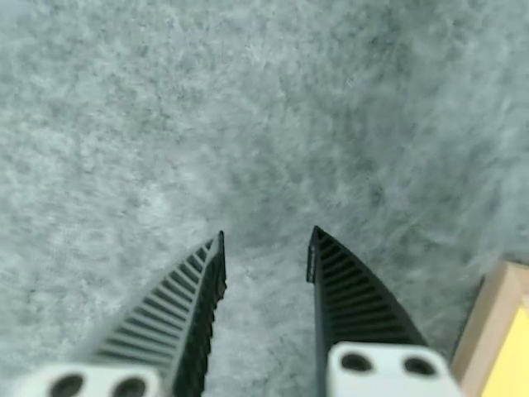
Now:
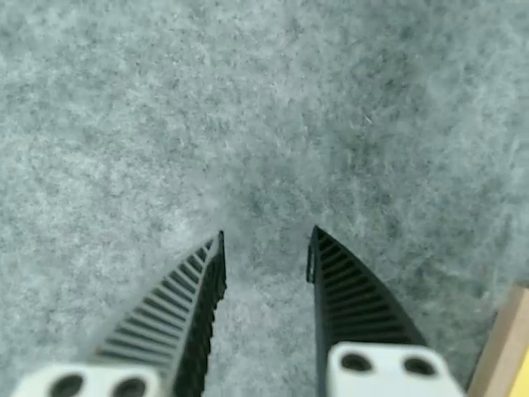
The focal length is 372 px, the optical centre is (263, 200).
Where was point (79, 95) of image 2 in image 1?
[43, 67]
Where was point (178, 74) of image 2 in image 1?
[147, 40]
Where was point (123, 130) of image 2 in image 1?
[91, 102]
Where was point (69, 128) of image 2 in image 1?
[34, 102]
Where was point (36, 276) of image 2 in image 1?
[14, 256]
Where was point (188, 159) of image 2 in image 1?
[160, 130]
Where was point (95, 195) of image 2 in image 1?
[67, 172]
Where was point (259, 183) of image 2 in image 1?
[236, 153]
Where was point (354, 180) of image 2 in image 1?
[335, 147]
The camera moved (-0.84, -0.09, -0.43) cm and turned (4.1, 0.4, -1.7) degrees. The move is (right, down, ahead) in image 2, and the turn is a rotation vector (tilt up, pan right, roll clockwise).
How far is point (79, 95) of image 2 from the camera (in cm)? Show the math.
Same point in image 1: (43, 67)
Lens distortion: small
With the camera's turn undone = (43, 67) rotated by (-4.1, -0.4, 1.7) degrees = (48, 90)
Shift in x = 48 - 79 = -31 px
Pixels from centre = 48 - 263 = -215 px
Depth = (focal length × move right - pixels from centre × move ahead) / shift = (372 × (-0.84) - (-215) × (-0.43)) / (-31) = (-312.48 - 92.45) / (-31) = -404.93 / (-31) = 13.1 cm
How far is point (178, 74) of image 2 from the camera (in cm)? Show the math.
Same point in image 1: (147, 40)
Lens distortion: small
With the camera's turn undone = (147, 40) rotated by (-4.1, -0.4, 1.7) degrees = (152, 67)
Shift in x = 152 - 178 = -26 px
Pixels from centre = 152 - 263 = -111 px
Depth = (focal length × move right - pixels from centre × move ahead) / shift = (372 × (-0.84) - (-111) × (-0.43)) / (-26) = (-312.48 - 47.73) / (-26) = -360.21 / (-26) = 13.9 cm
